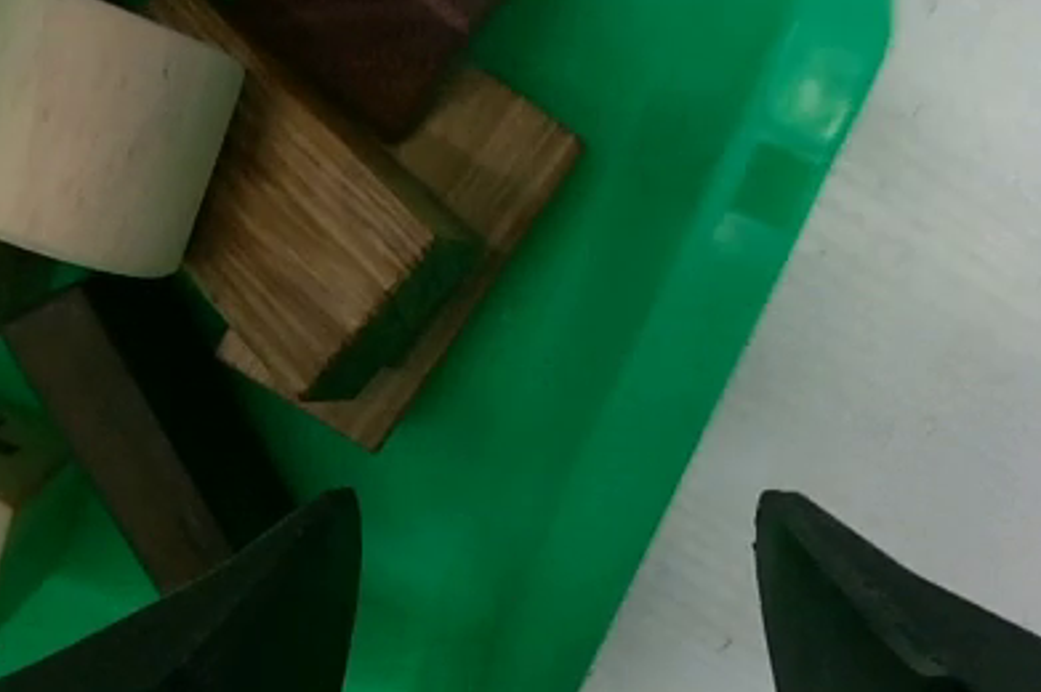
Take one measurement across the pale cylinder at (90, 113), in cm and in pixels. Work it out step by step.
Physical span ≈ 2.9 cm
Edge pixels: (42, 252), (126, 10)
Span in pixels = √((126 − 42)² + (252 − 10)²) = 256 px
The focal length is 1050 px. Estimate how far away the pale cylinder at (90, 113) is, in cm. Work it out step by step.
Distance from the camera = focal length × physical span ÷ span in pixels = 1050 × 2.9 ÷ 256 = 11.9 cm
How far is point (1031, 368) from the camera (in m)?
0.18
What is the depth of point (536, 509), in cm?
18.6
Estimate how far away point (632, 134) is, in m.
0.17
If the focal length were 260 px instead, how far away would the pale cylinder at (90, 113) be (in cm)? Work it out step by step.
Distance from the camera = focal length × physical span ÷ span in pixels = 260 × 2.9 ÷ 256 = 2.9 cm
